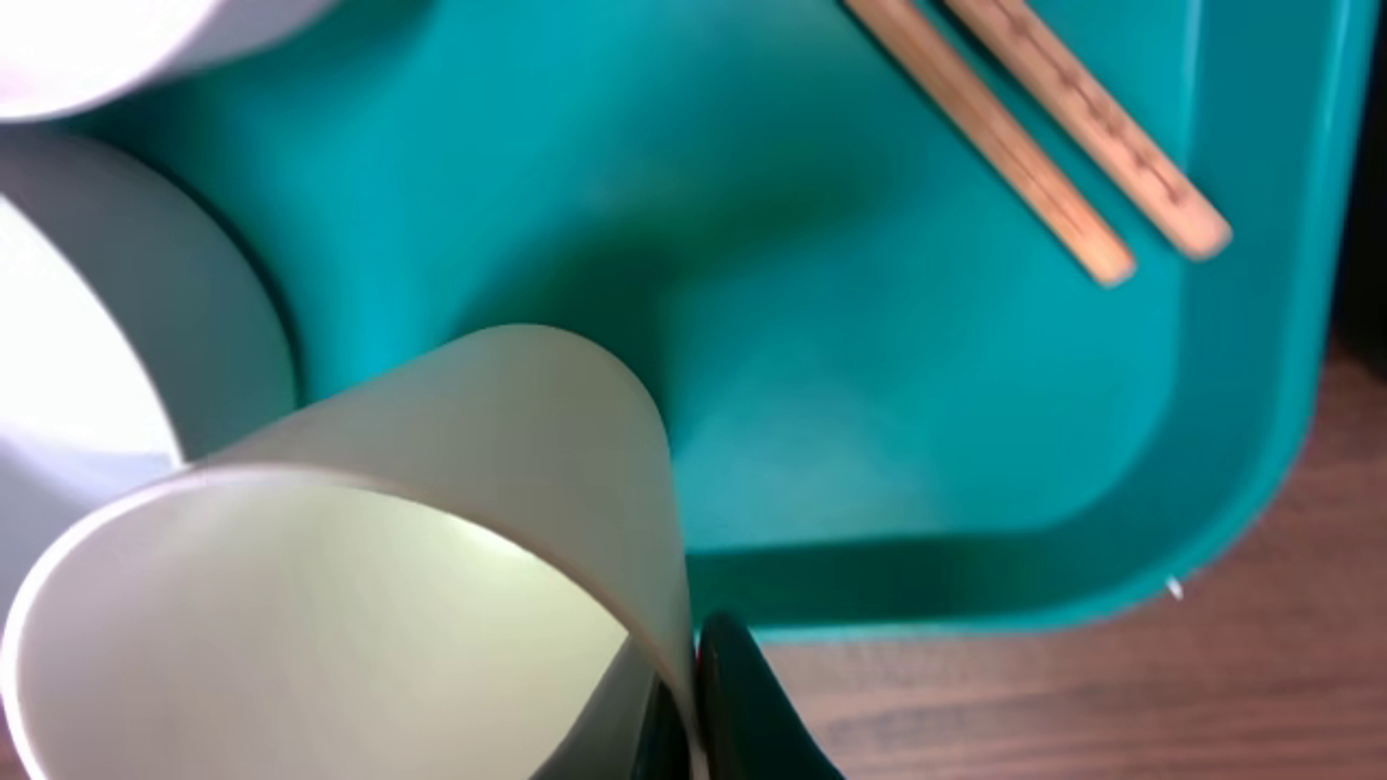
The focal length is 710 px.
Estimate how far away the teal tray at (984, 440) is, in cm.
13.3
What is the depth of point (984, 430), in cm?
14.3
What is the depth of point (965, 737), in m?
0.178
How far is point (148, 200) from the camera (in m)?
0.133
